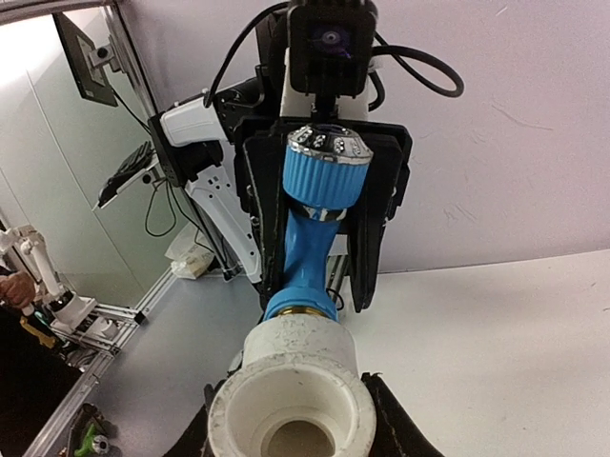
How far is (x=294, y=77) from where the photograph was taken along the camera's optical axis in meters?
0.140

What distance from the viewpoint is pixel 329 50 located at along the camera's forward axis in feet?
0.410

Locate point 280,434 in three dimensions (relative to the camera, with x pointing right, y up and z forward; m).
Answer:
(-0.004, -0.052, 0.072)

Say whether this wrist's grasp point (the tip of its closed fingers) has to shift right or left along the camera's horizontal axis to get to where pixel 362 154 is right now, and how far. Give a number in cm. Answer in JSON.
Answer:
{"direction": "right", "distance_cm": 2.5}

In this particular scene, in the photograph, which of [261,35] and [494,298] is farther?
[494,298]

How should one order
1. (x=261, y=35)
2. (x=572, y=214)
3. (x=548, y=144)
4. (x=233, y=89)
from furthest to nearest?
(x=572, y=214)
(x=548, y=144)
(x=233, y=89)
(x=261, y=35)

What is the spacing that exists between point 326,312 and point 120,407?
669 mm

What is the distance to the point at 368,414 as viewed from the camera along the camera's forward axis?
0.062 metres

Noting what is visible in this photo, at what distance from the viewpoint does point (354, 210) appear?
14.4 cm

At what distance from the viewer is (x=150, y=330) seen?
0.755 m

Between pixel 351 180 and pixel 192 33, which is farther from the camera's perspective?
pixel 192 33

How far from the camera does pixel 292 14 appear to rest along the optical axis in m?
0.111

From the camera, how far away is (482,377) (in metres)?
0.390

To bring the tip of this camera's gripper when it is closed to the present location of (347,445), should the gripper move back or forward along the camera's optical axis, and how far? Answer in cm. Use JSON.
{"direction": "back", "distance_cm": 3.2}

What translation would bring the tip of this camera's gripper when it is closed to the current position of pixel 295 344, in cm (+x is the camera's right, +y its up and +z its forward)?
(-0.3, 2.0, -0.8)

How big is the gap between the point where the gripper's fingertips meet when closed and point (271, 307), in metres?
0.036

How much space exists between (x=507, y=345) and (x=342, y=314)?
1.018 feet

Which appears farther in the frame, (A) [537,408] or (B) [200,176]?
(B) [200,176]

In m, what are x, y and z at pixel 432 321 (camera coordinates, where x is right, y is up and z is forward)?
(0.231, -0.159, 0.519)

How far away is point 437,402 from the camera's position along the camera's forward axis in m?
0.390

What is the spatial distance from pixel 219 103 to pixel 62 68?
1.449 m

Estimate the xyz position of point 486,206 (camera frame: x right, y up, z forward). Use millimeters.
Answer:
(346, 42, 536)

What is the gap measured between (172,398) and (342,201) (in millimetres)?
586

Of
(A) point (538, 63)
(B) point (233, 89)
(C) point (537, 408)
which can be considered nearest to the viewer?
(B) point (233, 89)

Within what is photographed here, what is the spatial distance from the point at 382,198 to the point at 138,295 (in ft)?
7.044

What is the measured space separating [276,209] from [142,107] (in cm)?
64.6

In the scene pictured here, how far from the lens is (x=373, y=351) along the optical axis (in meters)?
0.512
